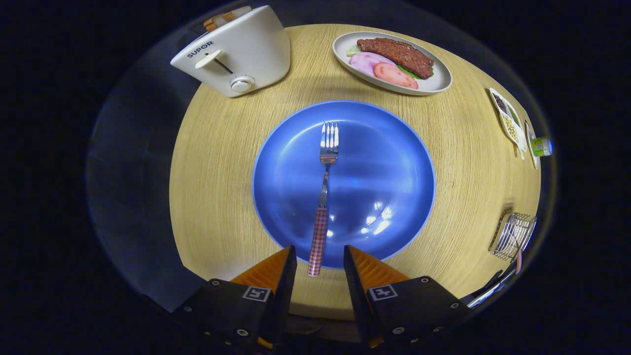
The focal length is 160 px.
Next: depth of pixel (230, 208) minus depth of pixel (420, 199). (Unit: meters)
0.061 m.

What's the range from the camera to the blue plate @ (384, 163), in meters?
0.181 m.

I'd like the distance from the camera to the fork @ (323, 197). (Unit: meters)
0.188 m.

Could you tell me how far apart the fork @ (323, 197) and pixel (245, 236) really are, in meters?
0.148 m.

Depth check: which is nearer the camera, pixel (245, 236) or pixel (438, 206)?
Pixel (438, 206).

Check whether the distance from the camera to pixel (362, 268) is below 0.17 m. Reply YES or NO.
YES.

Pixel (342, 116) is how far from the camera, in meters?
0.181 m.

